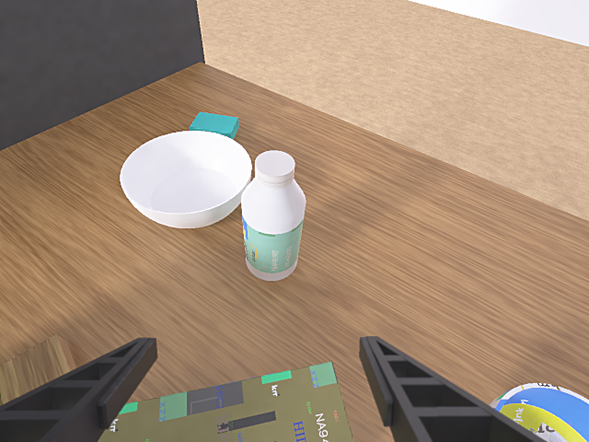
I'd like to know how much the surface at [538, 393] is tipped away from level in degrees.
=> 84
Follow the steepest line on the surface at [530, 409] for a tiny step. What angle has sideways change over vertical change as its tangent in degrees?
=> 29
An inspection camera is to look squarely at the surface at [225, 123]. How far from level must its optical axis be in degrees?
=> 90
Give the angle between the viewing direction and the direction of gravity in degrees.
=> 40
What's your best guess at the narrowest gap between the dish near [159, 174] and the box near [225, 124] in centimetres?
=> 5.4
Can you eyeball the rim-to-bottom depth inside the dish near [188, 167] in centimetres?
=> 4.3
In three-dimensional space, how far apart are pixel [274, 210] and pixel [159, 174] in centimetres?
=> 21.1
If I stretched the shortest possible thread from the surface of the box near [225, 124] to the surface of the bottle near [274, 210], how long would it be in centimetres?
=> 17.8
